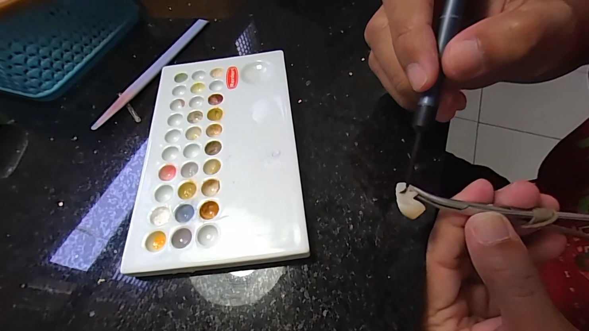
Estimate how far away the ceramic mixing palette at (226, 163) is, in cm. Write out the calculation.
Opposite edges: (218, 58), (218, 269)
Physical span ≈ 13.4 cm
Span in the image = 269 - 58 = 211 px
Focal length ≈ 280 px
Distance = focal length · physical span / span in the image = 280 · 13.4 / 211 = 17.8 cm
